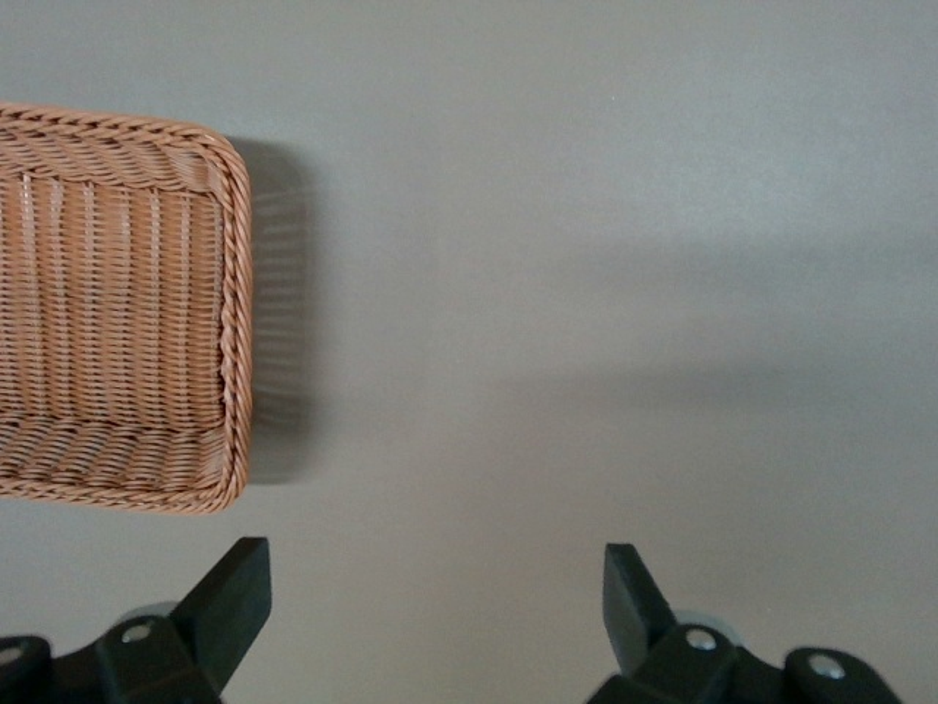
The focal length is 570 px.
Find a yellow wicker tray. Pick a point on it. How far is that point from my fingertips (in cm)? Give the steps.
Where the fingertips would meet: pixel (437, 573), depth ≈ 16.4 cm
Yellow wicker tray: pixel (125, 211), depth ≈ 38.5 cm
Ahead = object depth - fingertip depth = 38.5 - 16.4 = 22.1 cm
Right of the fingertips ≈ -22.8 cm
Down from the fingertips ≈ -16.2 cm
Distance = √(ahead² + right² + down²) = √(22.1² + (-22.8)² + (-16.2)²) = 35.6 cm
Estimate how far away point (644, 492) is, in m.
0.44
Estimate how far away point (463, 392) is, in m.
0.42
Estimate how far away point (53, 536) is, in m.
0.45
